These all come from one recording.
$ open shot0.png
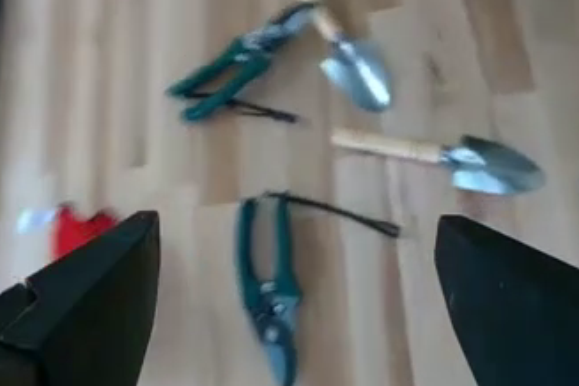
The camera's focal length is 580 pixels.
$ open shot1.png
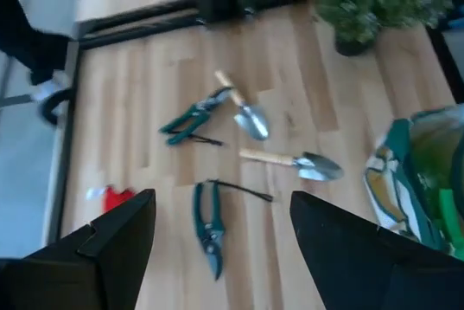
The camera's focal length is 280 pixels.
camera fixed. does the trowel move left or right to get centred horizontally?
Left
